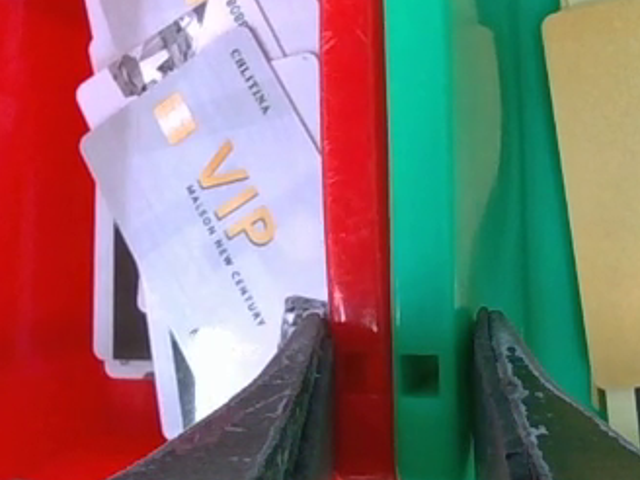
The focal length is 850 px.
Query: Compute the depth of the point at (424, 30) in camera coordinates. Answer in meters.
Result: 0.133 meters.
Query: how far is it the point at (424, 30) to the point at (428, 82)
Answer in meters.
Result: 0.009 meters.
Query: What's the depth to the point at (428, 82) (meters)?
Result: 0.133 meters.
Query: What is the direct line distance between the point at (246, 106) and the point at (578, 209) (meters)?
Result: 0.077 meters.
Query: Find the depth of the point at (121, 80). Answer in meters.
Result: 0.202 meters.
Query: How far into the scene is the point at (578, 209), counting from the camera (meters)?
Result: 0.185 meters.
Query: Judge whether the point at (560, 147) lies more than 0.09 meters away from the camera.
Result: Yes.
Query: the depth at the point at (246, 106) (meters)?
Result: 0.188 meters.
